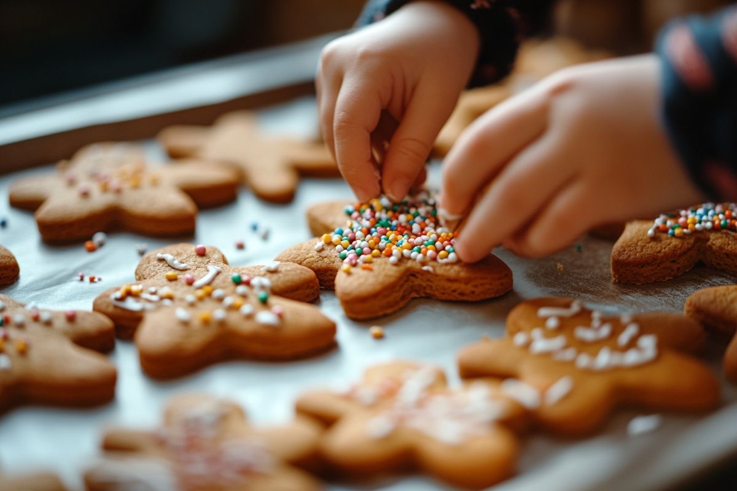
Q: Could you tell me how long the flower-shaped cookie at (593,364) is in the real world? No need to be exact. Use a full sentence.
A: Judging from the image, the flower-shaped cookie at (593,364) is about 0.08 m long.
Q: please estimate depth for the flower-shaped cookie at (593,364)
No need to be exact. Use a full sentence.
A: The distance from the camera to the flower-shaped cookie at (593,364) is 0.36 m.
